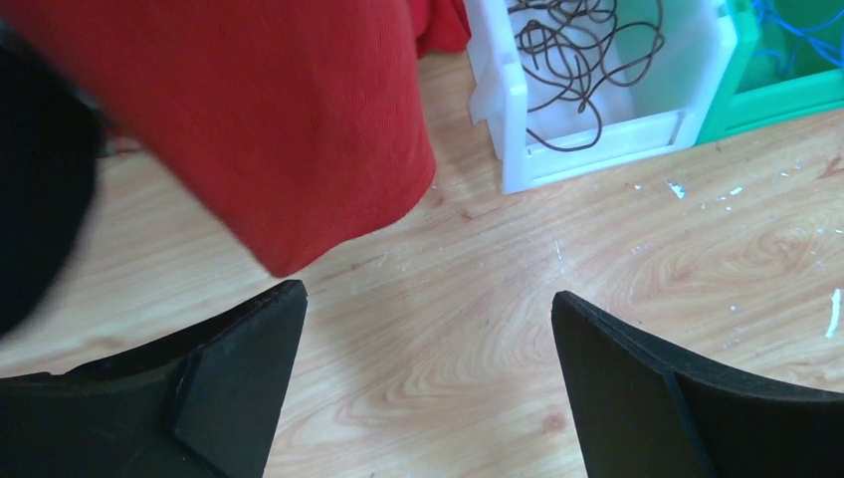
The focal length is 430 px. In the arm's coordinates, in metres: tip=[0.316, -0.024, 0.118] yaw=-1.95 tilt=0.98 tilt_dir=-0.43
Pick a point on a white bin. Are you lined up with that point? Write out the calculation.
White bin: at (663, 131)
Spot straight below the gripper: (415, 294)
Offset right in the image ≈ 0.137 m
Offset up in the image ≈ 0.094 m
Image right, in the arm's axes = (cos(yaw), sin(yaw)) = (cos(-1.95), sin(-1.95)) = (-0.370, -0.929)
Image up, in the arm's axes = (-sin(yaw), cos(yaw)) = (0.929, -0.370)
Move = offset right · image right + offset up · image up = 0.137 · (-0.370, -0.929) + 0.094 · (0.929, -0.370) = (0.037, -0.162) m
New position = tip + move = (0.316, -0.024) + (0.037, -0.162) = (0.353, -0.186) m
Distance to move = √(0.037² + (-0.162)²) = 0.166 m
Lined up (within 0.02 m)? 0.166 ≥ 0.02, so no
